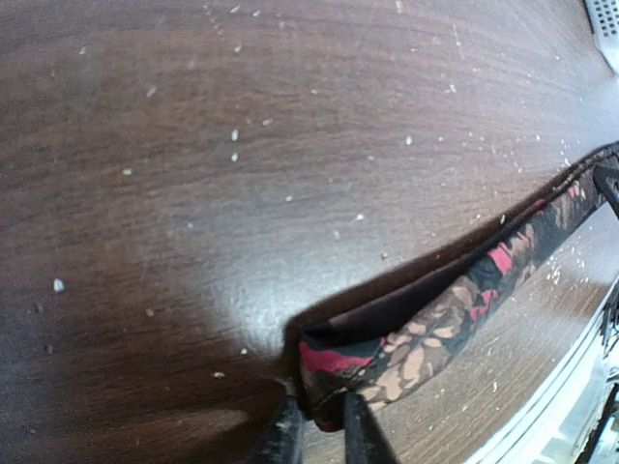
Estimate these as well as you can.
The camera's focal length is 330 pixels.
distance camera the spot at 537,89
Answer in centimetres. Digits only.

16.5

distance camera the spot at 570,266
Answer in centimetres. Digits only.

21.5

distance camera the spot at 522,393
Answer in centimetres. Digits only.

19.3

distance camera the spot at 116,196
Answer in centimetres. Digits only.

6.6

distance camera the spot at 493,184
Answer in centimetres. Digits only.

13.9

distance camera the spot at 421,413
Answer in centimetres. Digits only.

12.9

